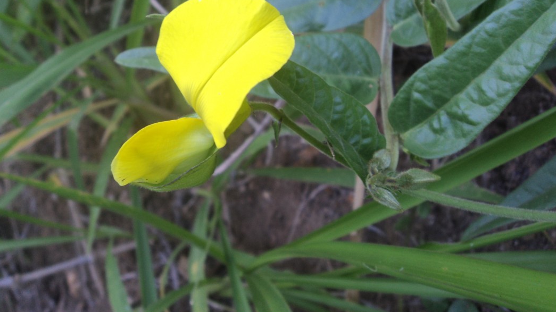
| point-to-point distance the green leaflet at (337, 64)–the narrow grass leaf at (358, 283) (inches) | 1.9 |
